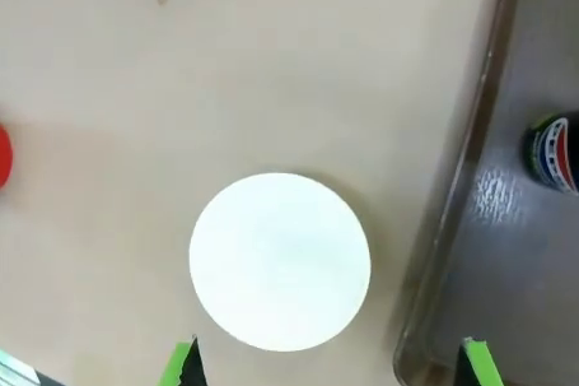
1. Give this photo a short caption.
White disc between gripper fingers
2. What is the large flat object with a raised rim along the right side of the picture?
A dark metal tray
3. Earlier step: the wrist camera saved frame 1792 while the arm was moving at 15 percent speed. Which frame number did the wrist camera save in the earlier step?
Frame 1792
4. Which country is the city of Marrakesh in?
Morocco
5. Can the hand, opened 88 mm, get around the object at <281, 264>?
no
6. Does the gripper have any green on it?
Yes, there is green on both of its fingertips.
